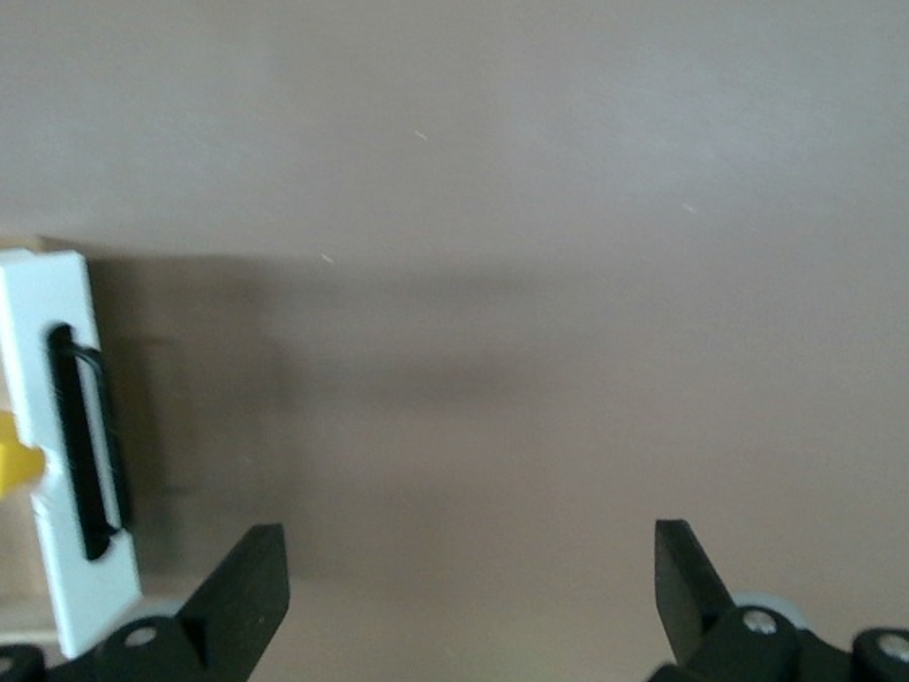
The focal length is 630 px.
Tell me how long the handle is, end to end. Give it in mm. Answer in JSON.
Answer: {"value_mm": 191}
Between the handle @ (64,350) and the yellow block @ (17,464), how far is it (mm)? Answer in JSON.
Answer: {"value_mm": 94}
